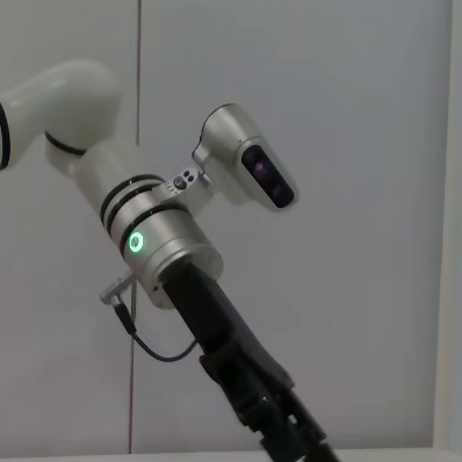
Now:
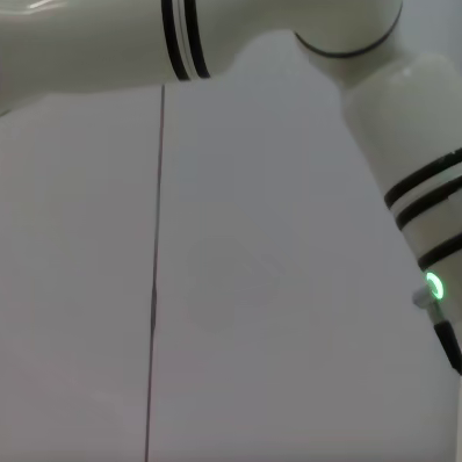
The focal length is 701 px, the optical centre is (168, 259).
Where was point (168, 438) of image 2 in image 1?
[149, 424]
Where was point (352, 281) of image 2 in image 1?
[326, 269]
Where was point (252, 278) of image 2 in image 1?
[228, 268]
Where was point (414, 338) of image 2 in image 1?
[389, 323]
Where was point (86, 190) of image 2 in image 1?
[62, 186]
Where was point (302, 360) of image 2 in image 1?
[278, 346]
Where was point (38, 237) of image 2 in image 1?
[17, 233]
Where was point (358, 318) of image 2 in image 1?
[332, 305]
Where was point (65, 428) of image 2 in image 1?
[48, 418]
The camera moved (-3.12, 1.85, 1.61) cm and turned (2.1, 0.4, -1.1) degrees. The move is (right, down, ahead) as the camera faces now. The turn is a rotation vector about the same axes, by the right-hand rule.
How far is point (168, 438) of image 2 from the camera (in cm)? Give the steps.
In image 1: (149, 424)
Lens distortion: small
Corrected for the turn = (149, 424) rotated by (-2.1, -0.4, 1.1) degrees = (140, 451)
Disparity in x = 140 - 168 = -28 px
Pixels from centre = 140 - 168 = -28 px
Depth = (focal length × move right - pixels from centre × move ahead) / disparity = (701 × (-3.12) - (-28) × 1.61) / (-28) = (-2187.12 - (-45.08)) / (-28) = -2142.04 / (-28) = 76.5 cm
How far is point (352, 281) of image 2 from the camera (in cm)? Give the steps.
In image 1: (326, 269)
Lens distortion: small
Corrected for the turn = (326, 269) rotated by (-2.1, -0.4, 1.1) degrees = (321, 298)
Disparity in x = 321 - 352 = -31 px
Pixels from centre = 321 - 168 = 153 px
Depth = (focal length × move right - pixels from centre × move ahead) / disparity = (701 × (-3.12) - 153 × 1.61) / (-31) = (-2187.12 - 246.33) / (-31) = -2433.45 / (-31) = 78.5 cm
